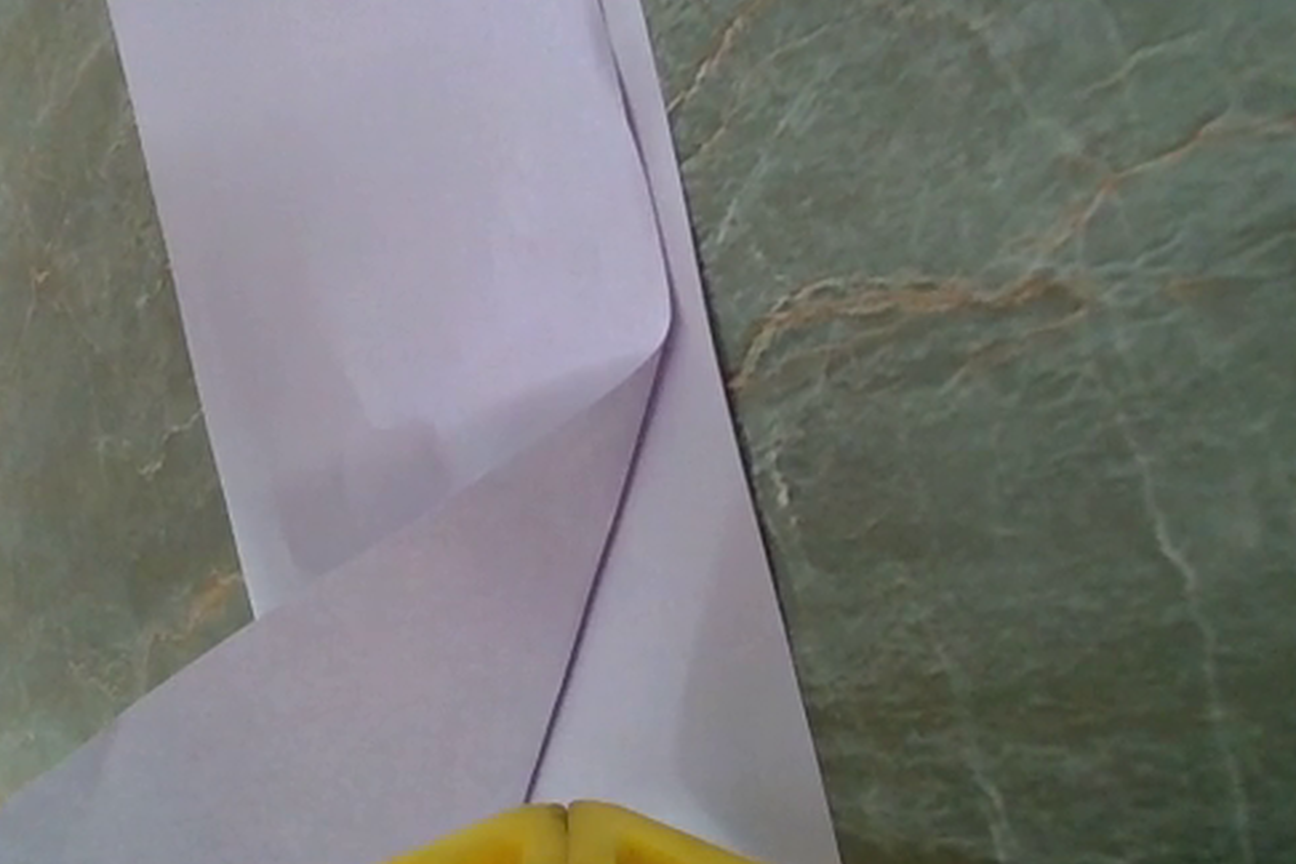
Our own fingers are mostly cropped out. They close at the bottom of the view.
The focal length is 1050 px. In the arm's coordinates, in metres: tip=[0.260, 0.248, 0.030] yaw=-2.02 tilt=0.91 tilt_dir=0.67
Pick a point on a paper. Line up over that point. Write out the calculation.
Paper: at (388, 57)
Spot straight below the gripper: (685, 811)
Error right in the picture ≈ -0.048 m
Error up in the picture ≈ 0.081 m
Picture right, in the arm's axes = (cos(yaw), sin(yaw)) = (cos(-2.02), sin(-2.02)) = (-0.434, -0.901)
Picture up, in the arm's axes = (-sin(yaw), cos(yaw)) = (0.901, -0.434)
Move = error right · picture right + error up · picture up = -0.048 · (-0.434, -0.901) + 0.081 · (0.901, -0.434) = (0.094, 0.008) m
Target = tip + move = (0.260, 0.248) + (0.094, 0.008) = (0.354, 0.256) m
Distance to move = √(0.094² + 0.008²) = 0.094 m
Already lined up (within 0.02 m)? 0.094 ≥ 0.02, so no
